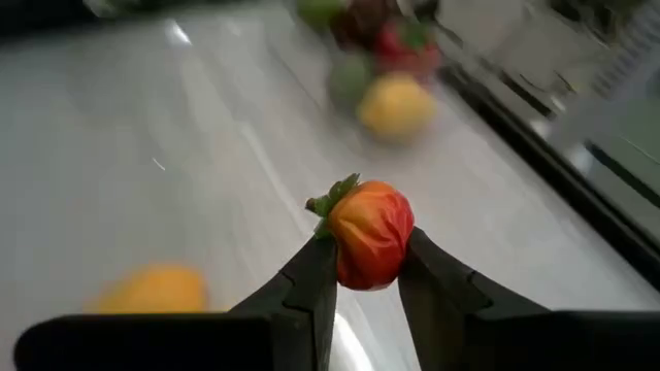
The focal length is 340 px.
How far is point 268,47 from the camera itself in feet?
1.220

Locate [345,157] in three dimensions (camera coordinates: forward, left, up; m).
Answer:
(0.295, -0.012, 0.027)

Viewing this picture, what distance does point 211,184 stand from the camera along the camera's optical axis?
0.886 ft

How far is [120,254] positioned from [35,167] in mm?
114

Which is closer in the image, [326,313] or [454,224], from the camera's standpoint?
[326,313]

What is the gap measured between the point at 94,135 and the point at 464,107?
1.134 ft

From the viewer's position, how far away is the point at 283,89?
337mm

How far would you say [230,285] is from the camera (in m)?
0.228

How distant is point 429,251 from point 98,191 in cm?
27.1

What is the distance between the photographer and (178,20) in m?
0.389

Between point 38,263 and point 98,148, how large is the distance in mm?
101

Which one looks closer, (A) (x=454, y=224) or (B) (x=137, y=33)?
(A) (x=454, y=224)

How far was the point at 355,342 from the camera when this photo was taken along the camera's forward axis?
21.5cm

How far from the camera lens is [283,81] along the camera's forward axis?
34.4 centimetres

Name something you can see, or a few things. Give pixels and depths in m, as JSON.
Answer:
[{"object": "small red-orange fruit", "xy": [371, 234], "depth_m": 0.091}]

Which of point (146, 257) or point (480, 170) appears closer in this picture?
point (146, 257)

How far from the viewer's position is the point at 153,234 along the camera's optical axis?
0.800 ft

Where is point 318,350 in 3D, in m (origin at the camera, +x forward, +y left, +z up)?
(0.068, 0.003, -0.033)
